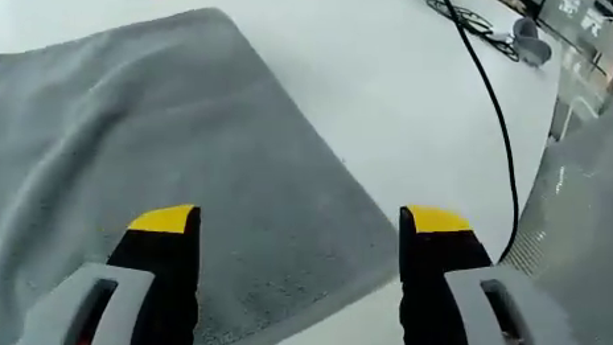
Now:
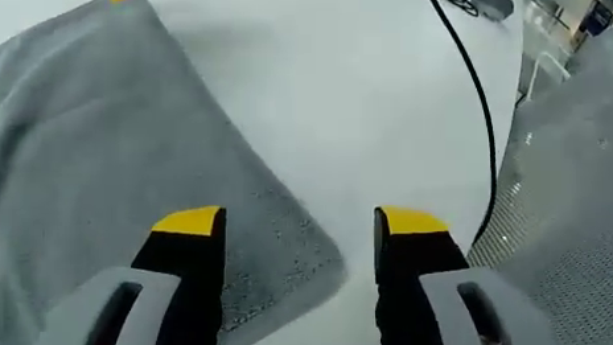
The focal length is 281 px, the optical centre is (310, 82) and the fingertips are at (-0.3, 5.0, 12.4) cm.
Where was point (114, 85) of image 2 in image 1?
[205, 90]
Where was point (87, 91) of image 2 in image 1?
[180, 93]
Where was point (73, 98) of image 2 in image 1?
[166, 98]
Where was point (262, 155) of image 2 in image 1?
[341, 160]
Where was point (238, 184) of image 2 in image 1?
[322, 183]
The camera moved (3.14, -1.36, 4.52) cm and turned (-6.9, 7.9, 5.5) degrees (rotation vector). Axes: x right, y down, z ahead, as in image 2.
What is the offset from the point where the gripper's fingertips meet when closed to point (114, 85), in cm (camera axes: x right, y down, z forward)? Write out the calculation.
In image 1: (205, 90)
Lens distortion: too large to triangulate
Estimated depth ≈ 18.9 cm
Right of the camera ≈ -16.1 cm
Down from the camera ≈ 0.2 cm
Offset = (right, down, depth) - fingertips = (-16.1, 0.2, 18.9) - (-0.3, 5.0, 12.4) = (-15.8, -4.8, 6.5) cm
If I closed now, would that point be between the fingertips? no
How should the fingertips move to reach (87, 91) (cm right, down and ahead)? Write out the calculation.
In image 1: (180, 93)
Lens distortion: too large to triangulate
Estimated depth ≈ 17.6 cm
Right of the camera ≈ -18.2 cm
Down from the camera ≈ 0.8 cm
Offset = (right, down, depth) - fingertips = (-18.2, 0.8, 17.6) - (-0.3, 5.0, 12.4) = (-17.9, -4.2, 5.2) cm
If I closed now, would that point be between the fingertips? no
